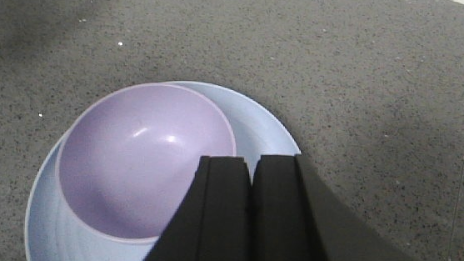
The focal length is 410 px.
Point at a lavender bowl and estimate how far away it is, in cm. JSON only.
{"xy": [130, 153], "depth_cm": 36.2}
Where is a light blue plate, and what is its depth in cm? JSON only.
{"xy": [69, 258], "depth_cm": 31.2}
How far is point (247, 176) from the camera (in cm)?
10.5
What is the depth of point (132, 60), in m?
0.449
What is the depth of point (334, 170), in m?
0.389
